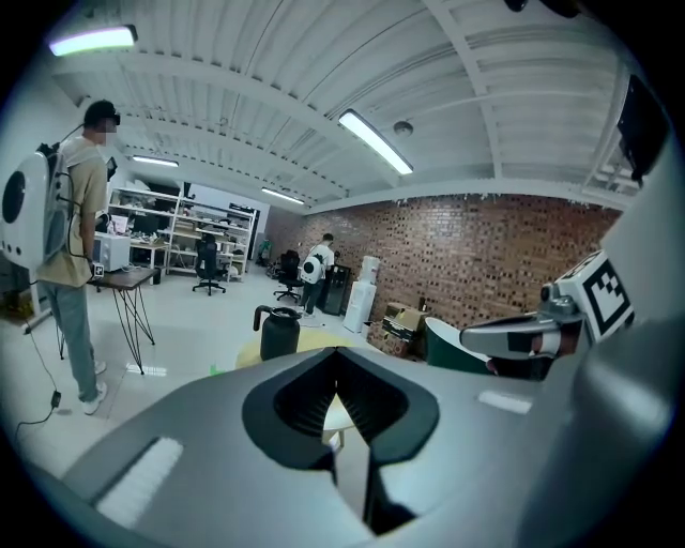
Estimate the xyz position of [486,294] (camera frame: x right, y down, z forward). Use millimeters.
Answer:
(1806, 266, 1584)

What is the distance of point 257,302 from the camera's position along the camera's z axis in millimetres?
2950

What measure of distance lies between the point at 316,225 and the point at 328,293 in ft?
7.70

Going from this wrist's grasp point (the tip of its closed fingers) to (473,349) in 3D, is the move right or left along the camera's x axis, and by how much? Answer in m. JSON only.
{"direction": "right", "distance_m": 0.137}

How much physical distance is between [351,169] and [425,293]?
103.46 inches

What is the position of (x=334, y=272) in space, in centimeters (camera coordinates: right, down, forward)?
(-11.1, -2.0, 325.9)

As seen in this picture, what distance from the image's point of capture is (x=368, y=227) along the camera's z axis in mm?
3120

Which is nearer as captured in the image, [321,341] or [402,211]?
[321,341]

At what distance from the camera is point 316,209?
4.70 m

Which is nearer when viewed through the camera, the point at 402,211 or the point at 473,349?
the point at 473,349

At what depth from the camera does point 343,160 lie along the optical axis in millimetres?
2572

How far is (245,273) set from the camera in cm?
502.1

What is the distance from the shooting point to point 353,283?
270.9 cm

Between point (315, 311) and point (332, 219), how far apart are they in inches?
93.30

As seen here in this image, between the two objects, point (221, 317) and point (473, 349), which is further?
point (221, 317)

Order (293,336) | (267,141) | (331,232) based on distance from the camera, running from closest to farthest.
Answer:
(293,336) → (267,141) → (331,232)

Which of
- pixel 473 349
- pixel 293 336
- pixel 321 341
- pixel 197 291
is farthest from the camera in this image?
pixel 197 291

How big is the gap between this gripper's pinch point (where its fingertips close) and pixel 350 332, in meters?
2.66

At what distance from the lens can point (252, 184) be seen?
3.92m

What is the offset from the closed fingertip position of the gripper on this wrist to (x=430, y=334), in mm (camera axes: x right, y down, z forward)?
(950, 593, 1406)

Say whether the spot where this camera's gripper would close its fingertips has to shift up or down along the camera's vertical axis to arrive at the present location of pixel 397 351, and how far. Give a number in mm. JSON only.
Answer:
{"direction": "down", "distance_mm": 994}

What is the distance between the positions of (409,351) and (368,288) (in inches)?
44.89

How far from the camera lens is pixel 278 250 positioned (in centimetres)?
591.3

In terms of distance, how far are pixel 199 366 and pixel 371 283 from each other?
8.152ft

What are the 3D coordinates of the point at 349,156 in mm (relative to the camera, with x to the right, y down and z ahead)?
(165, -2019, 2438)

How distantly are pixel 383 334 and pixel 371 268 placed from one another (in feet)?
3.47

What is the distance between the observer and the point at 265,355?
494 mm
